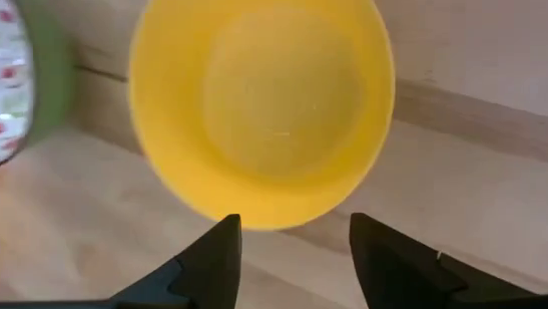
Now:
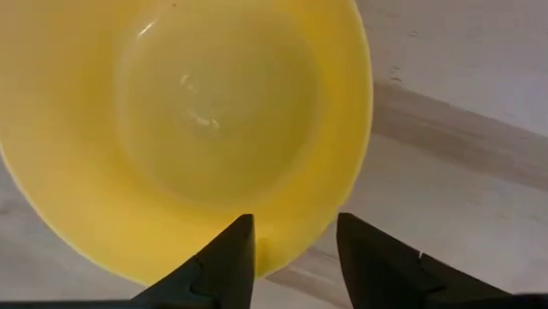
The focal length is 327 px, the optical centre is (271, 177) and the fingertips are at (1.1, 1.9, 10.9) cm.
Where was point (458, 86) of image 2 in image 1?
[483, 82]
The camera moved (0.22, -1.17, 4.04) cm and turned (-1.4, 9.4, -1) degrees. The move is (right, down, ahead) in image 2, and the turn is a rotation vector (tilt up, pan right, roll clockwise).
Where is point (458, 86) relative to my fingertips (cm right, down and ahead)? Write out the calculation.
Same point in image 1: (483, 82)
Lens distortion: small
With the camera's turn undone = (483, 82) rotated by (1.4, -9.4, 1) degrees = (416, 85)
Parallax in x = 416 - 458 = -42 px
Pixels from centre = 416 - 271 = 145 px
Depth = (focal length * move right - pixels from centre * move ahead) / parallax = (327 * 0.22 - 145 * 4.04) / (-42) = (71.94 - 585.8) / (-42) = -513.86 / (-42) = 12.2 cm
Right of the camera = (x - centre x) * depth / focal length = (458 - 271) * 12.2 / 327 = 7.0 cm
Down from the camera = (y - centre y) * depth / focal length = (86 - 177) * 12.2 / 327 = -3.4 cm
Offset = (right, down, depth) - fingertips = (7.0, -3.4, 12.2) - (1.1, 1.9, 10.9) = (5.9, -5.3, 1.3) cm
Would the fingertips close on that exact spot? no
